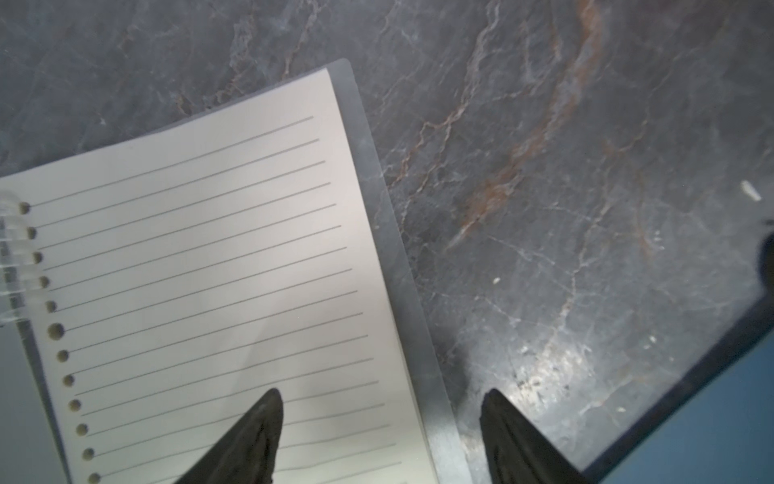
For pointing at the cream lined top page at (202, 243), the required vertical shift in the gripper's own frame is up.
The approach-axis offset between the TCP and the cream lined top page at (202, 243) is 0.037 metres.
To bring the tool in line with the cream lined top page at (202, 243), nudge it left.
